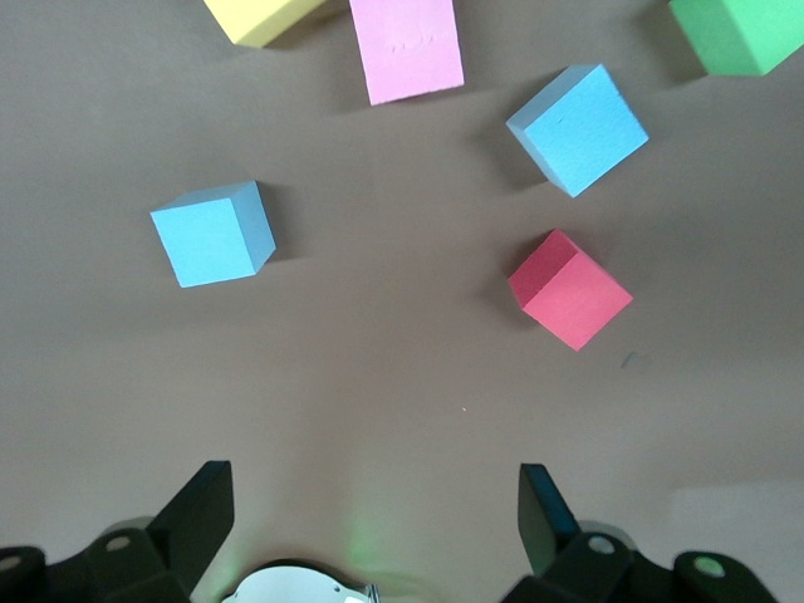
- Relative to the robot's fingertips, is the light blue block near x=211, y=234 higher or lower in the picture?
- higher
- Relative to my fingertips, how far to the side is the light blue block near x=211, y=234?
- 5.1 inches left
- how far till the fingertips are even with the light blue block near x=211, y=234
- 7.5 inches
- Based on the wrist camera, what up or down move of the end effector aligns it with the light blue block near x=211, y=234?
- 3.8 inches up
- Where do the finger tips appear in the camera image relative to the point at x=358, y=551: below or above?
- above
